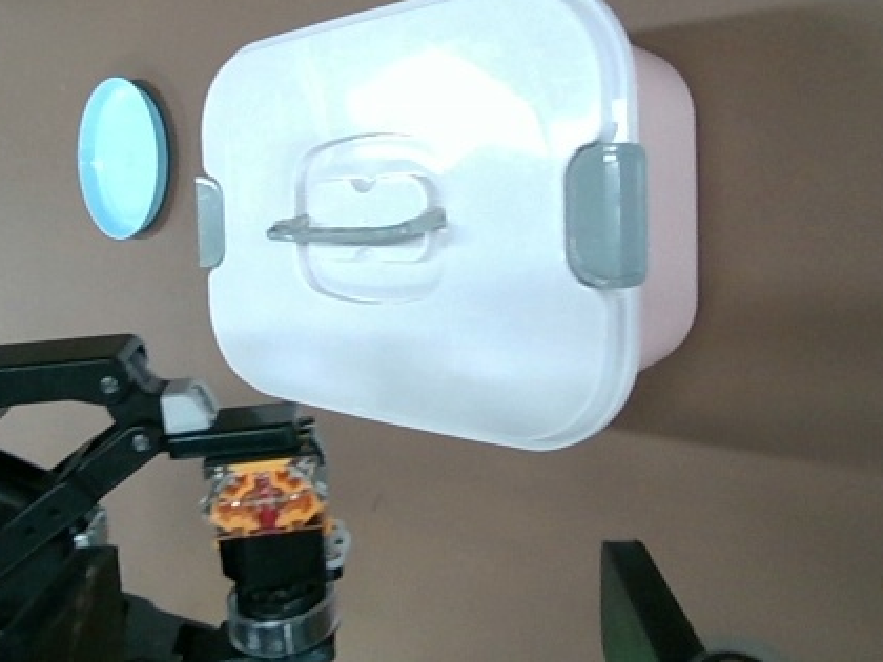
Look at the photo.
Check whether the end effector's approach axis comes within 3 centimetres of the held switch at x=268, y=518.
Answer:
no
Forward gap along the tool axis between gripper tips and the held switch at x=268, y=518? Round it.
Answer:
About 8 centimetres along the axis.
